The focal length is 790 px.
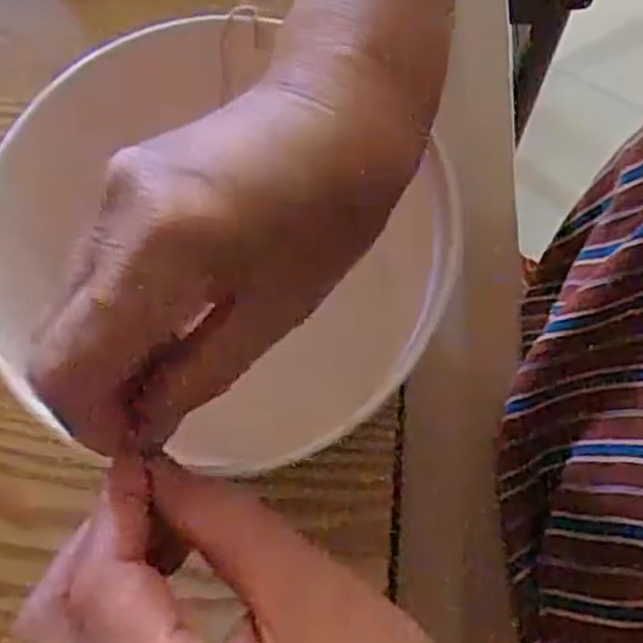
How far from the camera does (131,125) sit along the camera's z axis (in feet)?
0.95

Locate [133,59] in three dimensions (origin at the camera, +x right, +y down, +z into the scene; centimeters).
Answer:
(-6.9, -9.7, 28.2)

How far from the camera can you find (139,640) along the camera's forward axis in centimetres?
19.1

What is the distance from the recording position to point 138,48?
0.28 metres

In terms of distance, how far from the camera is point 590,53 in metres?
1.56

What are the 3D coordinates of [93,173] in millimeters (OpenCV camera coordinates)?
(-84, -56, 289)

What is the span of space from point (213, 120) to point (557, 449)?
0.751 ft

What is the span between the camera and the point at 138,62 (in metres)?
0.28

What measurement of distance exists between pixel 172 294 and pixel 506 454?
224 mm

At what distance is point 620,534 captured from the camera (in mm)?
330

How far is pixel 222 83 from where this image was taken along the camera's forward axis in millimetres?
294

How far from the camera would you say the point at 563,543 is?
348 millimetres

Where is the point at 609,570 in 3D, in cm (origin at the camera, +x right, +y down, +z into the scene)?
(11.7, 9.9, 32.7)

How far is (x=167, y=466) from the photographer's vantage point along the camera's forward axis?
0.23m

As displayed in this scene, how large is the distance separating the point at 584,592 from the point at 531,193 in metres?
0.85
